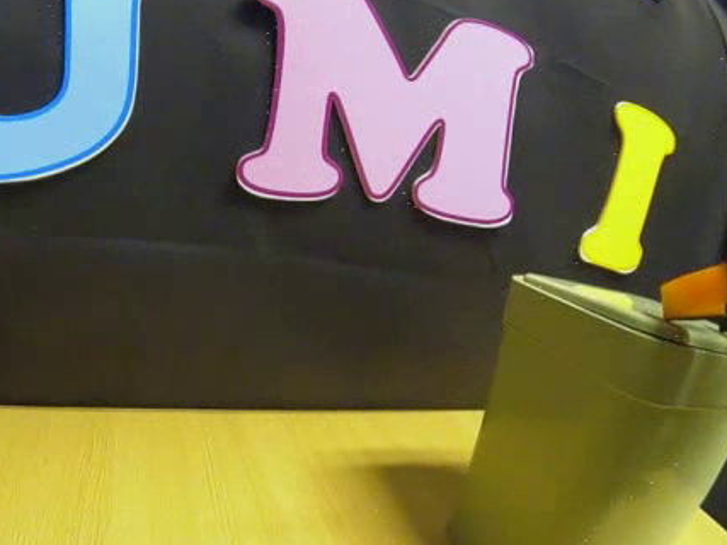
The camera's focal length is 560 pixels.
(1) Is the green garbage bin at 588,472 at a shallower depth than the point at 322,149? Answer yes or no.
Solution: Yes
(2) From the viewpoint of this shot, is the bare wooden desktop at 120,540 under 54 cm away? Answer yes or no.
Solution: Yes
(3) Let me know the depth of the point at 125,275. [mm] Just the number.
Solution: 548
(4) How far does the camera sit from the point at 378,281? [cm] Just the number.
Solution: 67.5
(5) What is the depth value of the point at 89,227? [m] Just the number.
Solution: 0.515
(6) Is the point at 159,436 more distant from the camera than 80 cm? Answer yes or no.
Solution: No
